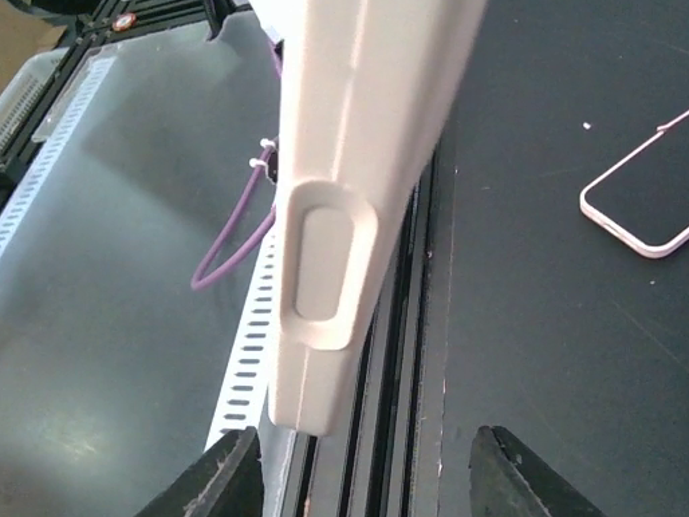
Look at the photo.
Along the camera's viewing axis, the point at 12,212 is 25.1 in out.
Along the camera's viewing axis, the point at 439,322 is 15.0 in out.
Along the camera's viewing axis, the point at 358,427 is 13.9 in out.
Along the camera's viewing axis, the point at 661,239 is 13.8 in out.
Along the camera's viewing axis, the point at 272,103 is 23.4 in out.
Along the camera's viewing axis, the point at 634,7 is 19.8 in out.
